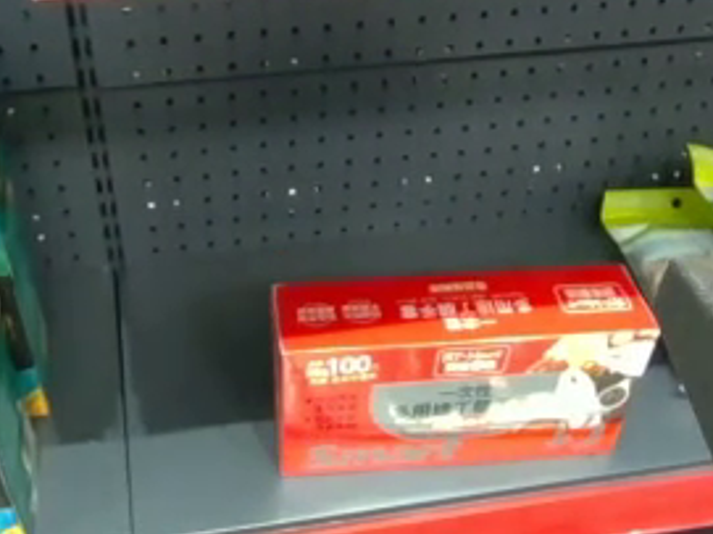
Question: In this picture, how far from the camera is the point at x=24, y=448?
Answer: 54.1 centimetres.

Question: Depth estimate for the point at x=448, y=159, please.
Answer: 76.7 centimetres.

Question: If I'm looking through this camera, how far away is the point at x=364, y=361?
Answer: 53.1 centimetres.

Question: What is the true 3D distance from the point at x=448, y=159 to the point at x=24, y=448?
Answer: 42.6 centimetres.

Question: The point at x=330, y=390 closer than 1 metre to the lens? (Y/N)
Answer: Y.

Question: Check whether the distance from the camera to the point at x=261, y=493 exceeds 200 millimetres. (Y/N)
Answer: Y.

